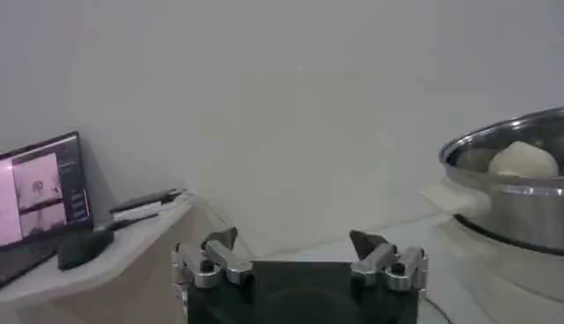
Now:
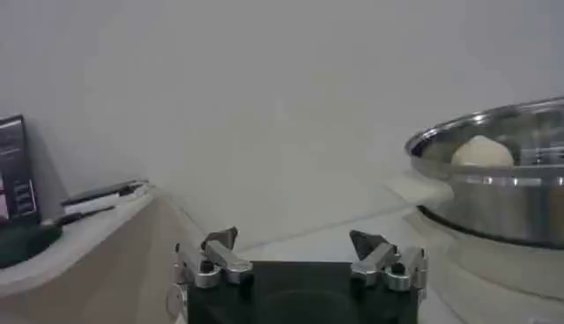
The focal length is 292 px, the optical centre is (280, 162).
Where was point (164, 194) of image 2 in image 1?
[201, 201]
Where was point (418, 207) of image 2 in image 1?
[454, 215]
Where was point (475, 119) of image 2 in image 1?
[513, 124]
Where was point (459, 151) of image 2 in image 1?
[497, 159]
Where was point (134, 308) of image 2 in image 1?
[174, 310]
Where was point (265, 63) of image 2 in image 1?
[296, 75]
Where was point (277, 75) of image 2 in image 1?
[307, 85]
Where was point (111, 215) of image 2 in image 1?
[155, 222]
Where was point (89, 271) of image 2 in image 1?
[134, 274]
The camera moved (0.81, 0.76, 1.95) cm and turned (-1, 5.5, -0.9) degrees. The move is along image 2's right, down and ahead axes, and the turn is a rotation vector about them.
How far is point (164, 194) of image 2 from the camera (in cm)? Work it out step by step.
Match in image 1: (201, 201)
Lens distortion: small
Without the rotation = (201, 201) rotated by (1, -5.5, 0.9) degrees = (170, 195)
Shift in x = 170 − 164 = 6 px, too small to triangulate
Depth ≈ 70.4 cm
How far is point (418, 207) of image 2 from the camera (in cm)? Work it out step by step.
Match in image 1: (454, 215)
Lens distortion: small
Without the rotation = (454, 215) rotated by (1, -5.5, 0.9) degrees = (417, 210)
Shift in y = 210 − 207 = 3 px, too small to triangulate
Depth ≈ 37.5 cm
